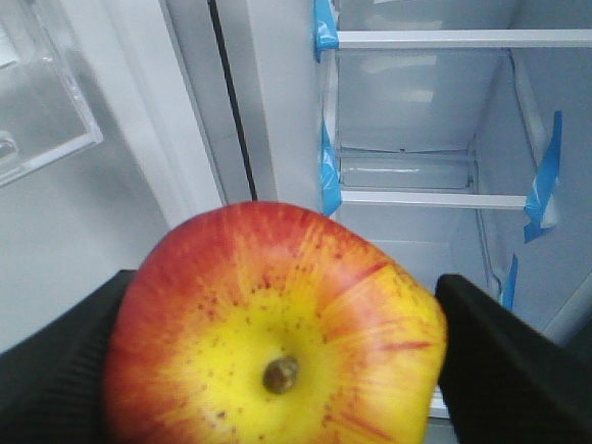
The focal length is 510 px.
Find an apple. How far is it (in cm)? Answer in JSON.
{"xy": [279, 332], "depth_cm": 9.2}
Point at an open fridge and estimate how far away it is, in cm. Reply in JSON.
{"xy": [427, 96], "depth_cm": 96.1}
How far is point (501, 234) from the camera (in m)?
0.862
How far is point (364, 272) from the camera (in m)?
0.096
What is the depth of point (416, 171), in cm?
106.0
